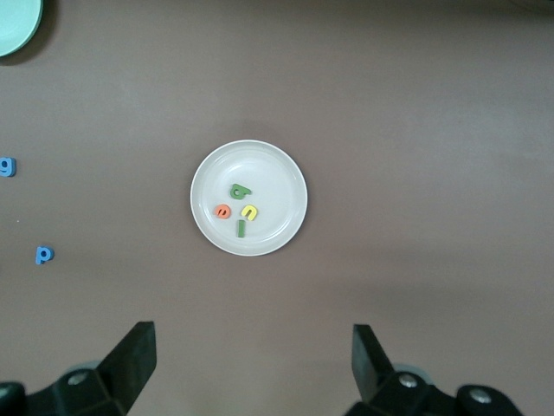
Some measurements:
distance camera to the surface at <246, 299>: 62.1 centimetres
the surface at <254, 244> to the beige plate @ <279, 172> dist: 13.6 centimetres
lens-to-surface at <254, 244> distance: 59.5 centimetres
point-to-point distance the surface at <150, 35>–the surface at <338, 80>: 32.6 centimetres
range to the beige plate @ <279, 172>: 58.4 centimetres
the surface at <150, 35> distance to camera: 55.8 centimetres
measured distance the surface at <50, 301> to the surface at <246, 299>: 36.7 centimetres
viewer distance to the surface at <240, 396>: 64.7 centimetres
